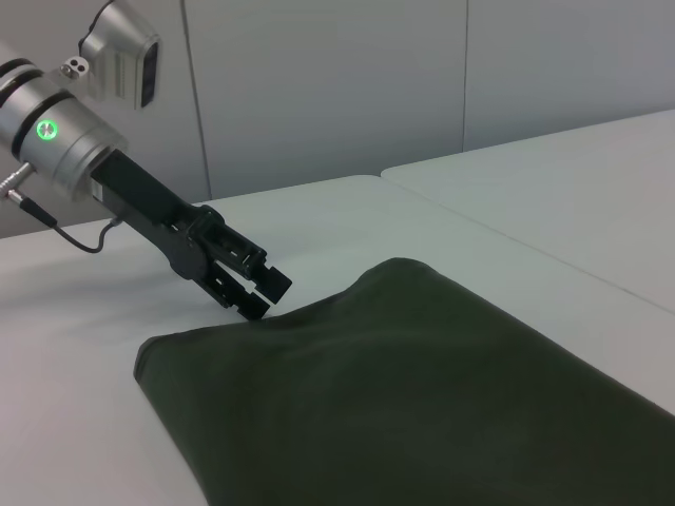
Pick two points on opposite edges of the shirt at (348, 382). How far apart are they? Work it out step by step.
Actual size ≈ 30.6 cm
Edges: (137, 382), (617, 382)
Size in the image = 617 - 137 = 480 px
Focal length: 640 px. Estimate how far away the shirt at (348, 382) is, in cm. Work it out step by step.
Depth = focal length · actual size / size in the image = 640 · 30.6 / 480 = 40.8 cm
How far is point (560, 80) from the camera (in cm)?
102.7
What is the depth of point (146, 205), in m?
0.48
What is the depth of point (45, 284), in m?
0.59
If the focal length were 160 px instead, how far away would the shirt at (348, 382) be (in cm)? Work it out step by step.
Depth = focal length · actual size / size in the image = 160 · 30.6 / 480 = 10.2 cm
